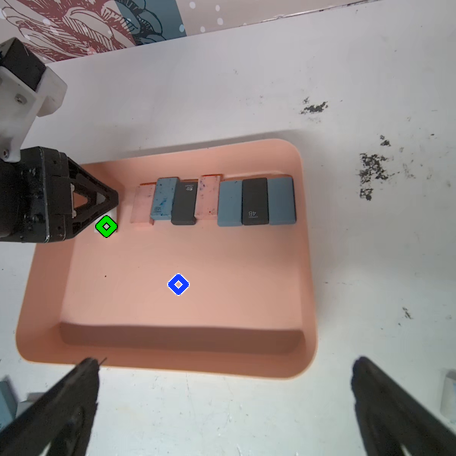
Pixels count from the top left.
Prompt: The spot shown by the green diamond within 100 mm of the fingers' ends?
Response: No.

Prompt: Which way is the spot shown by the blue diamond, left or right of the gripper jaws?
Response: Left.

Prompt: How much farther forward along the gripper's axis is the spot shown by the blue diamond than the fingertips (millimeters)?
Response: About 144 mm.

